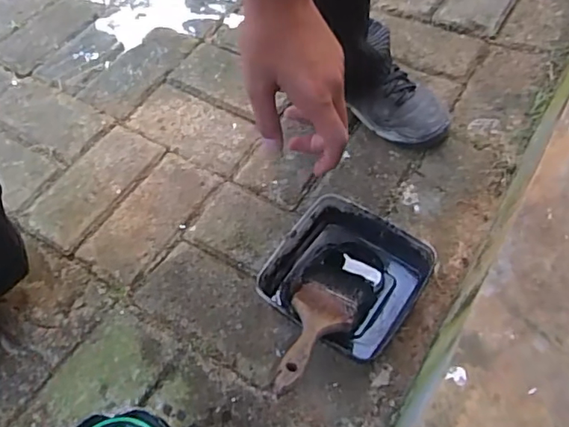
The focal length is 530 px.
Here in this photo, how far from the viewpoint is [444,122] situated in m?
0.709

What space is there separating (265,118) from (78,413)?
0.403m

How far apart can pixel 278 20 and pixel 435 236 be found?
0.384 meters

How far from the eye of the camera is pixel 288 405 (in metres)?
0.573

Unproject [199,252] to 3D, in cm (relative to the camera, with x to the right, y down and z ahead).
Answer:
(-11.0, 5.1, 69.4)

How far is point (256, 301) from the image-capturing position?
0.643 metres

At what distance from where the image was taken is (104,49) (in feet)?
3.031

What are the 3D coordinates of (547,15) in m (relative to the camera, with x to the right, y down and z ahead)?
(0.426, -0.321, 0.863)

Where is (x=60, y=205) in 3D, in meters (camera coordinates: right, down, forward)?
(-0.315, -0.011, 0.750)

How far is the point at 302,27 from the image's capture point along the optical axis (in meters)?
0.391

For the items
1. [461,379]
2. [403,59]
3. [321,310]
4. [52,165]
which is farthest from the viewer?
[403,59]

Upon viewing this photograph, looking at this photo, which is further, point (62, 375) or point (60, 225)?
point (60, 225)

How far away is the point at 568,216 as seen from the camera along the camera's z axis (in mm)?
488

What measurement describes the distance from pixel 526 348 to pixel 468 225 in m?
0.263

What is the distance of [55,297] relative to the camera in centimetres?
67.1

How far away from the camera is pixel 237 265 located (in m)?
0.679

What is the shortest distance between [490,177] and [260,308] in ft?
1.148

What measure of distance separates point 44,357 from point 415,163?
530mm

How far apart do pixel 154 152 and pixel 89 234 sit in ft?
0.509

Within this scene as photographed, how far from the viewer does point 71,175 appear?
77.8cm

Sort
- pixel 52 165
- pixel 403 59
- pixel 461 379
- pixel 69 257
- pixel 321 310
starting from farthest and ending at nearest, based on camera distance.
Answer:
pixel 403 59 → pixel 52 165 → pixel 69 257 → pixel 321 310 → pixel 461 379
